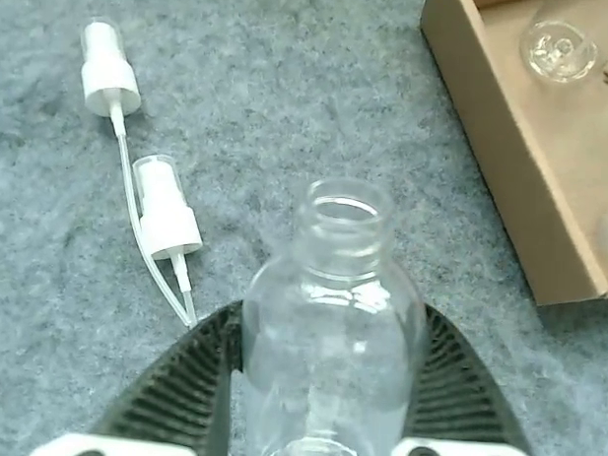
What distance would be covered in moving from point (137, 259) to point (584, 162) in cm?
21.1

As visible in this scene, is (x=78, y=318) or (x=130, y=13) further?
(x=130, y=13)

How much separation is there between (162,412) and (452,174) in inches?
6.63

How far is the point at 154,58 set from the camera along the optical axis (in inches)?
8.63

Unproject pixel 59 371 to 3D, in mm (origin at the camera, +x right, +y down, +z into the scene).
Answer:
(-100, 59, 184)

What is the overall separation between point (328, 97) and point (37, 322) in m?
0.16

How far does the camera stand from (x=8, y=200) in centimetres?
20.0

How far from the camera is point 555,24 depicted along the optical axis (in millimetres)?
227

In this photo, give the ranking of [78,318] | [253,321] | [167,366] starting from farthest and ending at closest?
[78,318] > [253,321] > [167,366]

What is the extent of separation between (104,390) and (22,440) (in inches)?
1.43

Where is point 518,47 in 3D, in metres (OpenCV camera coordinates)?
(0.109, -0.091, 0.224)

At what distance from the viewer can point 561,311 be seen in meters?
0.19

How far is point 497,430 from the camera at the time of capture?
7.9 cm

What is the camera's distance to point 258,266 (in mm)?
196

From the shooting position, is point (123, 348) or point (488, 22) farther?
point (488, 22)

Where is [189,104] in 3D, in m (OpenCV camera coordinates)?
(-0.054, -0.059, 0.213)

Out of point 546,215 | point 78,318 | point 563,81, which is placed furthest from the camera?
point 563,81

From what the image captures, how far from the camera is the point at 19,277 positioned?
192 mm

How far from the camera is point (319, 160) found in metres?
0.21

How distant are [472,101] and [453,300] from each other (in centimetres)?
8.9

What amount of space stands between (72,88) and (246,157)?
9.0 centimetres

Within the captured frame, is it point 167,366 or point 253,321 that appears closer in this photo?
point 167,366

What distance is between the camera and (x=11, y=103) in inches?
8.32
